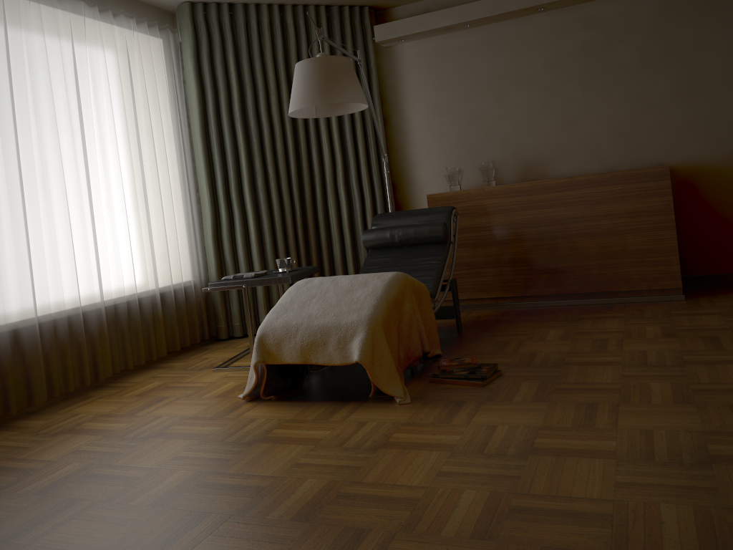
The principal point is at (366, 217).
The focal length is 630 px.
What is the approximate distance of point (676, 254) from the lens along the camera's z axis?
416 cm

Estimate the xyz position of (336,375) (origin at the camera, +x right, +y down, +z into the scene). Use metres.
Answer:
(-0.16, 0.82, 3.30)

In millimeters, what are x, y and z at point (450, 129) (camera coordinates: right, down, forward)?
(684, -716, 5140)

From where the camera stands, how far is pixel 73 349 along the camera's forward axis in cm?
353

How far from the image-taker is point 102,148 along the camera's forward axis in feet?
12.6

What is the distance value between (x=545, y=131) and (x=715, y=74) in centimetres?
119

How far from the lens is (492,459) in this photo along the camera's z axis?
204cm

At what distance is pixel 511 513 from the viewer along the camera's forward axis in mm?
1680

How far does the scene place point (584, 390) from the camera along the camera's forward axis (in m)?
2.60

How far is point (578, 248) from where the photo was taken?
14.4 feet

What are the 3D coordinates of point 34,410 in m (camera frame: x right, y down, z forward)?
(-1.73, 1.01, 3.30)

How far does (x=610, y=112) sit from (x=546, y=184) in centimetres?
79

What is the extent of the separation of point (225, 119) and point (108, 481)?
293cm

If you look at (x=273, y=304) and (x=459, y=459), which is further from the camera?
(x=273, y=304)

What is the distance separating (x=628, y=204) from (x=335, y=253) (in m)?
2.19

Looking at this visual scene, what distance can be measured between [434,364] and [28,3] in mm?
2960

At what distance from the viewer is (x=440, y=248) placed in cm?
402

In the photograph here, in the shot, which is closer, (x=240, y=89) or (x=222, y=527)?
(x=222, y=527)

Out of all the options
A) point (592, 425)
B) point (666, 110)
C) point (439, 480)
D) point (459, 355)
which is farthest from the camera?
point (666, 110)

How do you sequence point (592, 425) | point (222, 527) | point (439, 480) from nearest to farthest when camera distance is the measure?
point (222, 527) → point (439, 480) → point (592, 425)

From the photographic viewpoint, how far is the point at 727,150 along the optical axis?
4387mm

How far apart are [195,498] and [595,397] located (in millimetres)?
1545
